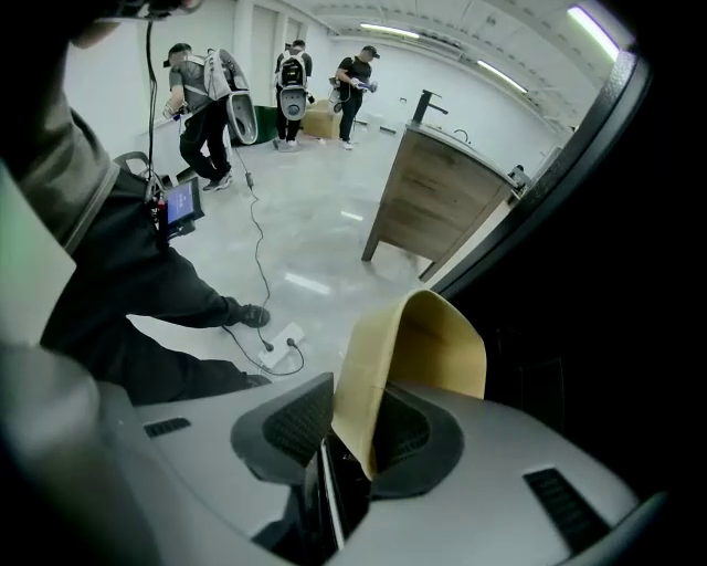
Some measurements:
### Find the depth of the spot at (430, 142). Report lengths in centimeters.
44.8 cm

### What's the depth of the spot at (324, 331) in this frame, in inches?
33.3 in

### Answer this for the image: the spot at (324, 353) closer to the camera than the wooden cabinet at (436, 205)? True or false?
false

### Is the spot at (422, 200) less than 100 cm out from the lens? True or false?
true

